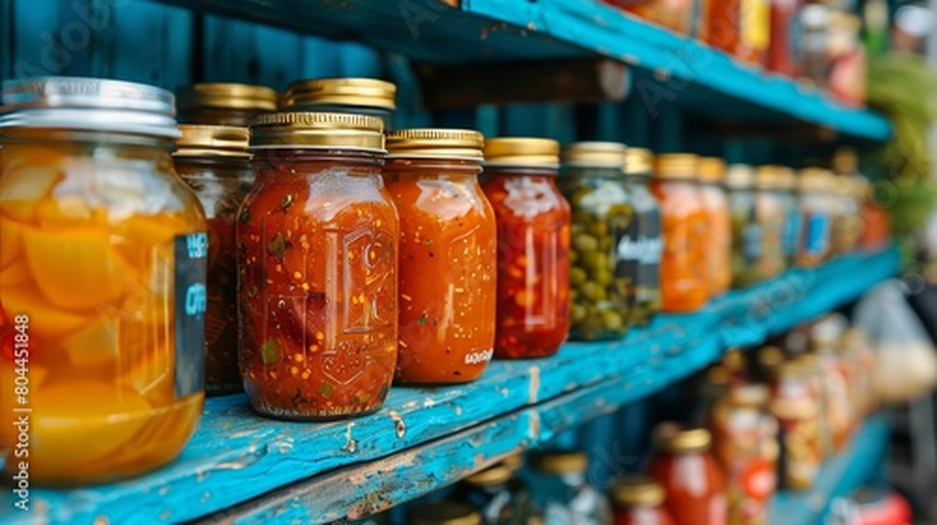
Prompt: How far is the jar of orange sauce at (x=443, y=255) to the glass jar at (x=317, y=267)? I need it in millimeters. A rough figure will do.
Response: roughly 101 mm

Prompt: Is it more than 300 mm from the camera to the point at (x=349, y=359)?
Response: yes

Prompt: distance the blurred jar in background at (x=220, y=205) and the gold metal lid at (x=317, y=132)
I need it in millimeters. A rough figure will do.
Response: roughly 83 mm

Prompt: What depth would a depth sensor at the camera report for the point at (x=107, y=42)? I need it in millimeters. A rough figure will do.
Response: roughly 779 mm

